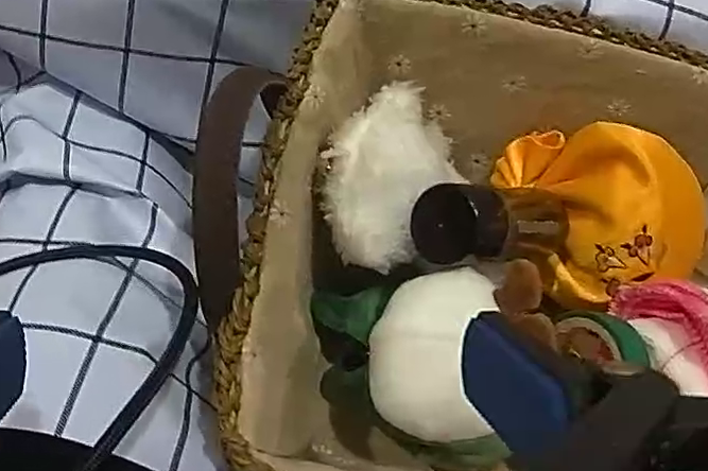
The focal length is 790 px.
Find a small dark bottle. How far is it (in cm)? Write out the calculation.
Location: (453, 220)
Endpoints: (488, 186), (488, 259)
Apparent span = 259 - 186 = 73 px
Actual span ≈ 2.3 cm
Distance from the camera = focal length · actual span / apparent span = 790 · 2.3 / 73 = 24.9 cm
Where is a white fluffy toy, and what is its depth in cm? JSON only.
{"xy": [389, 149], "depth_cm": 25.8}
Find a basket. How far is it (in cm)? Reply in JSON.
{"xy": [501, 72], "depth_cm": 29.2}
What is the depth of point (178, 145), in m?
0.335
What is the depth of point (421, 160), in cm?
25.9
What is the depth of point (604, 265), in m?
0.266
